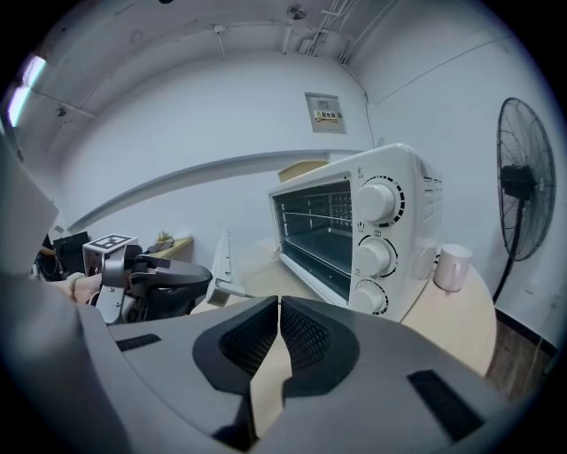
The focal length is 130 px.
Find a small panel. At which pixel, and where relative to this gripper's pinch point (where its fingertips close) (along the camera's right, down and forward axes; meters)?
(325,113), offset (0.515, -1.411, 1.113)

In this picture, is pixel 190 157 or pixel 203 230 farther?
pixel 203 230

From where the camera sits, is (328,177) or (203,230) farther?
(203,230)

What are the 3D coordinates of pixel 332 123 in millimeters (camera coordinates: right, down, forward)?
(588, -1231, 1253)

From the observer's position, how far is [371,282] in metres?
0.140

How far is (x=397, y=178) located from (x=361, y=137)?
6.126ft

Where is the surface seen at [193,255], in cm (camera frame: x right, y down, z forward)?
(-102.1, 29.6, 137.7)

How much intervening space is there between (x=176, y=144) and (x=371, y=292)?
1751 millimetres

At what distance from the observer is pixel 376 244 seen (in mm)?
123

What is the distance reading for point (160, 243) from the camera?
103.8 cm

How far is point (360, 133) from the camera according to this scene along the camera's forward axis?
131.2 centimetres

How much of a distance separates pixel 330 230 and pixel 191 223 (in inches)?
56.32

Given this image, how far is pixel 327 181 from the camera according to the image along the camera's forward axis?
187 mm

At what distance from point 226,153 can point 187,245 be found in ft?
3.533

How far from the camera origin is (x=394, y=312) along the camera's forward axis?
0.374ft

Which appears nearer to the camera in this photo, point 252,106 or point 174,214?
point 252,106

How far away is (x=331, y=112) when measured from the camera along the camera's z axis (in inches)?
48.27

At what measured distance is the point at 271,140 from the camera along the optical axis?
118.1 centimetres
